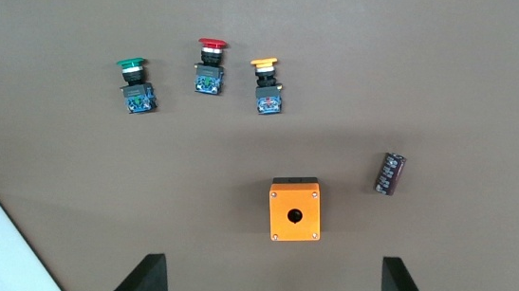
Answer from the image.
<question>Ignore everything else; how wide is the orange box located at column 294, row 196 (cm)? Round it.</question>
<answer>I'd estimate 7 cm.</answer>
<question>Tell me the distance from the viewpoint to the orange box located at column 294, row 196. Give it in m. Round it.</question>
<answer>The orange box located at column 294, row 196 sits about 0.53 m away.</answer>
